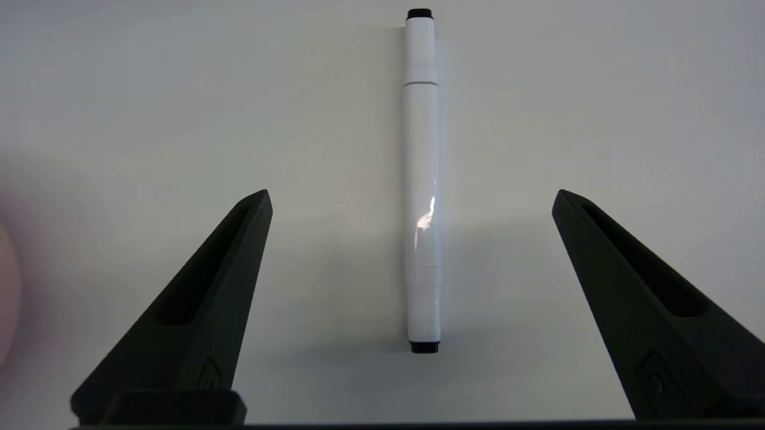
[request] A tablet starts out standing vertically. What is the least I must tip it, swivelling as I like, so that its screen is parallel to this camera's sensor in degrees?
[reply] 82
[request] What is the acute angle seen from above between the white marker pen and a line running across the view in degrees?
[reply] 90
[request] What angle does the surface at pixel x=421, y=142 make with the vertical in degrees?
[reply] 88
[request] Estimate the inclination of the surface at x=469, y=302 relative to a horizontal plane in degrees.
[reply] 0
